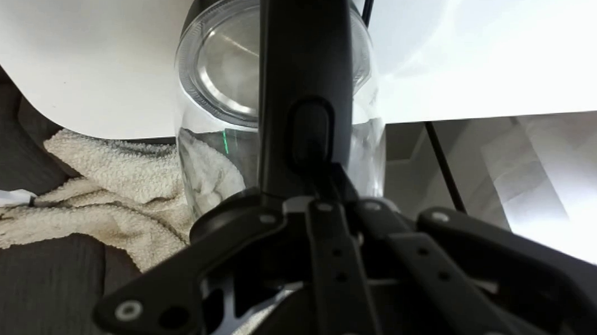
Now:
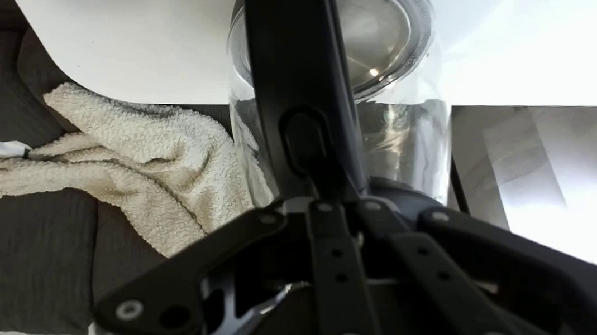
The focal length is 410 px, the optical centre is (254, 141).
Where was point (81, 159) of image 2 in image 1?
[85, 203]
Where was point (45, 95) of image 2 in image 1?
[45, 142]
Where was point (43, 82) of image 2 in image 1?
[43, 129]
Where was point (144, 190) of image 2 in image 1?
[148, 231]
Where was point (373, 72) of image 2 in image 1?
hidden
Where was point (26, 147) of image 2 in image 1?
[32, 195]
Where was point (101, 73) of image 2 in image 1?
[76, 113]
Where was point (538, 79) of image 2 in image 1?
[506, 89]
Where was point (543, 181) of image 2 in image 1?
[545, 195]
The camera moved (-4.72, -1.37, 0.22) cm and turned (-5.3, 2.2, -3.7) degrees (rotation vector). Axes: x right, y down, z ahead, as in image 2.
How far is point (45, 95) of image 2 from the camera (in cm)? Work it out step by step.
In image 1: (45, 142)
Lens distortion: small
Without the rotation = (45, 142) rotated by (5.3, -2.2, 3.7) degrees = (25, 89)
Parallax in x = 25 - 45 = -20 px
Pixels from centre = 25 - 254 = -229 px
Depth = (focal length × move right - pixels from centre × move ahead) / parallax = (410 × (-4.72) - (-229) × 0.22) / (-20) = (-1935.2 - (-50.38)) / (-20) = -1884.82 / (-20) = 94.2 cm
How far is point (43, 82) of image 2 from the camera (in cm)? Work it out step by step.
In image 1: (43, 129)
Lens distortion: small
Without the rotation = (43, 129) rotated by (5.3, -2.2, 3.7) degrees = (23, 76)
Parallax in x = 23 - 43 = -20 px
Pixels from centre = 23 - 254 = -231 px
Depth = (focal length × move right - pixels from centre × move ahead) / parallax = (410 × (-4.72) - (-231) × 0.22) / (-20) = (-1935.2 - (-50.82)) / (-20) = -1884.38 / (-20) = 94.2 cm
